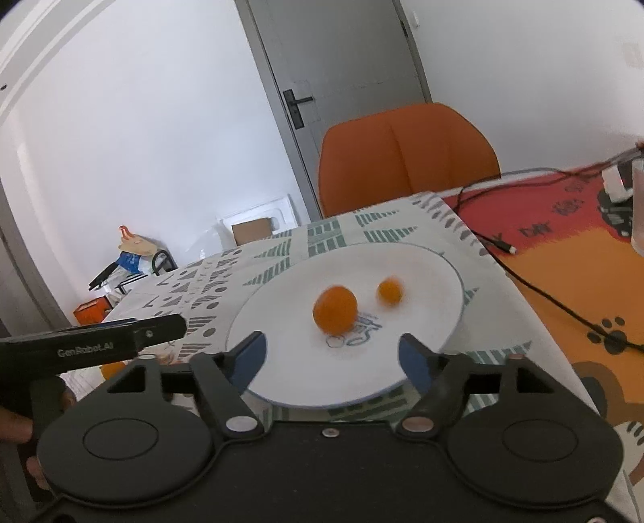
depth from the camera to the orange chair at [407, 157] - 738 mm
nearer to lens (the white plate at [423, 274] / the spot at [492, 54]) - the white plate at [423, 274]
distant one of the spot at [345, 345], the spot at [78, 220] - the spot at [78, 220]
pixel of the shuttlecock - not in frame
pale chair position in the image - can't see any pale chair
